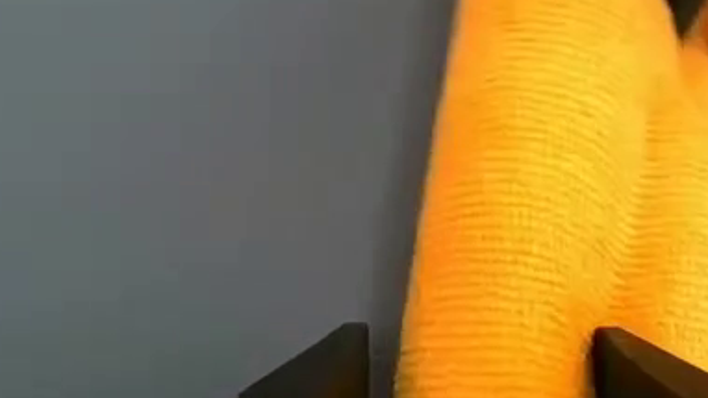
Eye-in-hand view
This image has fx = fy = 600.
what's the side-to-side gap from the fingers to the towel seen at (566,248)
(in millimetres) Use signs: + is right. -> 15
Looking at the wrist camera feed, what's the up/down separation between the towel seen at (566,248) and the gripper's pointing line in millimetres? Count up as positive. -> 19
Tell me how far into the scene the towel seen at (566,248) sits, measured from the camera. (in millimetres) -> 106
